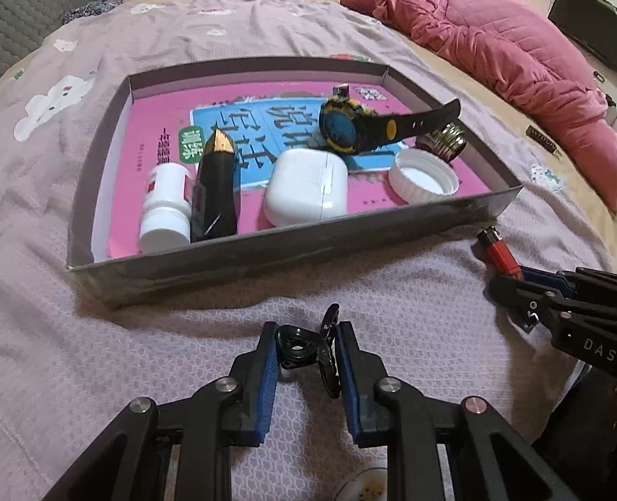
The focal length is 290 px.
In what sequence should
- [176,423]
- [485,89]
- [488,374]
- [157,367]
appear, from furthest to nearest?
[485,89] > [488,374] > [157,367] > [176,423]

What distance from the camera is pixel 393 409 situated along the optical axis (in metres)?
0.07

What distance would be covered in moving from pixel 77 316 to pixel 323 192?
142mm

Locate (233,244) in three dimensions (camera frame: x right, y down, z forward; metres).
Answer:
(-0.030, -0.003, 0.111)

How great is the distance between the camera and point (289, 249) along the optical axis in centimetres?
13.1

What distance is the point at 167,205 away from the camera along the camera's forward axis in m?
0.12

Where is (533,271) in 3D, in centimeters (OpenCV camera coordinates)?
(16.9, 1.4, 16.5)

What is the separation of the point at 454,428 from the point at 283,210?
0.12 meters

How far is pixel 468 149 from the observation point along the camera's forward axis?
0.23 metres

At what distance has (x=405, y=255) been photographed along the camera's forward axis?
0.17m

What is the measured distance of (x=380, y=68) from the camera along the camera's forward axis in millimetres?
293

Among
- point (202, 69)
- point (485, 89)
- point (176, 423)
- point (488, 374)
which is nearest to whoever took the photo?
point (176, 423)

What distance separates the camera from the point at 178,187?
128 millimetres

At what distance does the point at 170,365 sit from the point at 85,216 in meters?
0.09

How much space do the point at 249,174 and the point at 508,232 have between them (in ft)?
0.69

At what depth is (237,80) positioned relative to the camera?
25.0 centimetres

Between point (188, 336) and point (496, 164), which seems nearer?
point (188, 336)

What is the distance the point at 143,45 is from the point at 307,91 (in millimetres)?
326

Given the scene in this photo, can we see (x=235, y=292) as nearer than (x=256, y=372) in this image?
No

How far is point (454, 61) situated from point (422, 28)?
0.450 feet

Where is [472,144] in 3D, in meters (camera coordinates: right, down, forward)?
(0.154, -0.101, 0.223)

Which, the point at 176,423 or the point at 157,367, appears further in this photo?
the point at 157,367

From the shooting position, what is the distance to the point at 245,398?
0.07 meters
